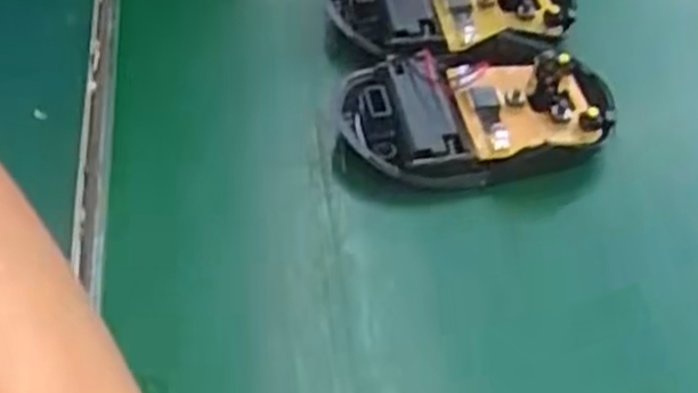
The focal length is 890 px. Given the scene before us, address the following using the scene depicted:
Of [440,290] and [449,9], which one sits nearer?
[440,290]

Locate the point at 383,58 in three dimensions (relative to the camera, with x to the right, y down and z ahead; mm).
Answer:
(13, -49, 318)

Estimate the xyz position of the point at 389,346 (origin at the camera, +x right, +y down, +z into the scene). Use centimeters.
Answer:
(1.2, 4.3, 25.4)

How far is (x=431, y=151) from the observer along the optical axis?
28.7cm

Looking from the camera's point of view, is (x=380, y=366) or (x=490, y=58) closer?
(x=380, y=366)

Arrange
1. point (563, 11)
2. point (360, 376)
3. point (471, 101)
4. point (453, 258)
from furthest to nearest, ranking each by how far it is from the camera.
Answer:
1. point (563, 11)
2. point (471, 101)
3. point (453, 258)
4. point (360, 376)

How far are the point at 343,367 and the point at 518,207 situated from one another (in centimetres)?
8.5

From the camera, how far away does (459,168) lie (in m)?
0.291

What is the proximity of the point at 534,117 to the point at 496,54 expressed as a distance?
3.1cm

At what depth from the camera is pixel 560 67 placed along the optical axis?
1.039ft

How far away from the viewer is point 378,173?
0.950 feet

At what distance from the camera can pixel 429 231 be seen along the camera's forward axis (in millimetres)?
283

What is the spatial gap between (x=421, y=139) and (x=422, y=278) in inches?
1.89

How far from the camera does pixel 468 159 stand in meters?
0.292

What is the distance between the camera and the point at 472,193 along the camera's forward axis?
0.291m

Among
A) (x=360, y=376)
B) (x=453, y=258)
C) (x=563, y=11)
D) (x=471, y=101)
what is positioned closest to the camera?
(x=360, y=376)

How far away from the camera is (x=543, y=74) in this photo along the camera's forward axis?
1.029 ft

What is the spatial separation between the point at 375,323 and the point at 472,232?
0.047 m

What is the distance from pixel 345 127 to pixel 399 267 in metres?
0.055

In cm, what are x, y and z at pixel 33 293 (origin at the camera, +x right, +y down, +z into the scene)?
(-6.9, 2.1, 20.3)

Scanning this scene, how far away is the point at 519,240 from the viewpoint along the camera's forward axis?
0.924ft

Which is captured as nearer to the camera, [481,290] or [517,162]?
[481,290]
